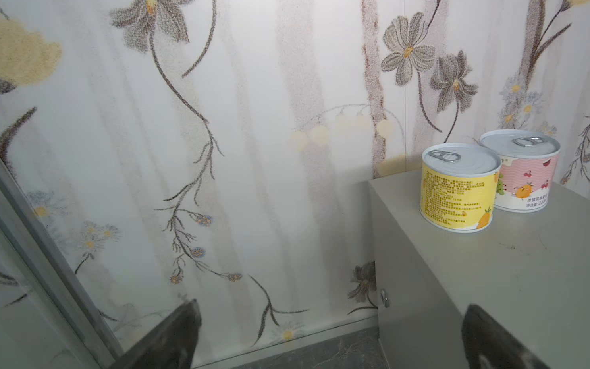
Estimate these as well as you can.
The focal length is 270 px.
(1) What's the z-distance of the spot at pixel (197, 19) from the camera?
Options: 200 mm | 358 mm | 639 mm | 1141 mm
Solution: 358 mm
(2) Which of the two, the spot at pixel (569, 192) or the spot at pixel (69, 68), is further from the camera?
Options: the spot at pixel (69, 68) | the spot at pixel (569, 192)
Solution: the spot at pixel (69, 68)
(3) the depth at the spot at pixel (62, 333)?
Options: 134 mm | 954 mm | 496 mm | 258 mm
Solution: 496 mm
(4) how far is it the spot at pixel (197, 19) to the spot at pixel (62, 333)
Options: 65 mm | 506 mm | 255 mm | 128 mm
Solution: 506 mm
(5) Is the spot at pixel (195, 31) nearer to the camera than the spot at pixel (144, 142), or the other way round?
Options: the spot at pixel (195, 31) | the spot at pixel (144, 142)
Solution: the spot at pixel (195, 31)
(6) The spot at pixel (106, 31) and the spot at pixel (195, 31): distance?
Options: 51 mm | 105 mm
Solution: 105 mm
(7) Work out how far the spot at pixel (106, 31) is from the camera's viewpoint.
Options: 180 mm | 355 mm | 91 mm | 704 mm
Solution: 355 mm
